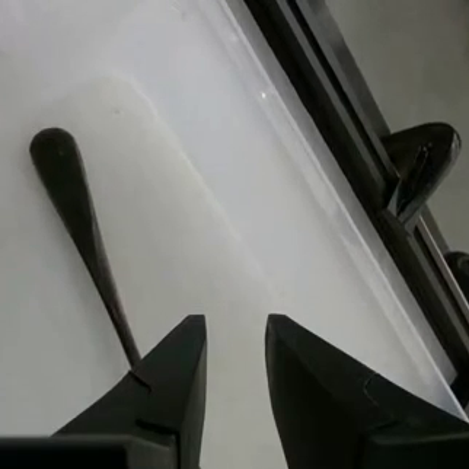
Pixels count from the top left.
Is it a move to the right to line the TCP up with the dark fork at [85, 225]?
no
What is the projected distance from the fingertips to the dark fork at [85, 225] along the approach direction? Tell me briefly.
I'd say 100 millimeters.
